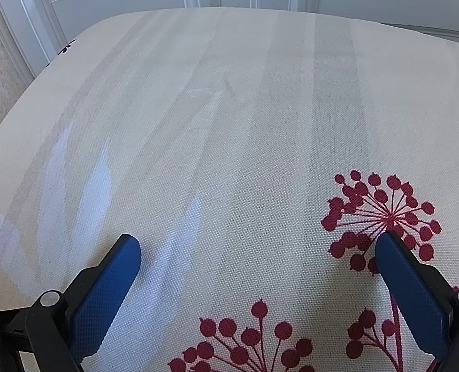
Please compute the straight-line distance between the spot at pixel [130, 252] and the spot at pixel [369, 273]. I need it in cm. approx. 9.5 centimetres
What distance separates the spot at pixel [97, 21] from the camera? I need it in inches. approx. 12.8 inches
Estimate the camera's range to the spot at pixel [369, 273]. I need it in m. approx. 0.103 metres
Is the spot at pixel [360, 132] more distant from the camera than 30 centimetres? no
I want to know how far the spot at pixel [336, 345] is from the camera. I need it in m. approx. 0.091 metres
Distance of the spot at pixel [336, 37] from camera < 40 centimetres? yes
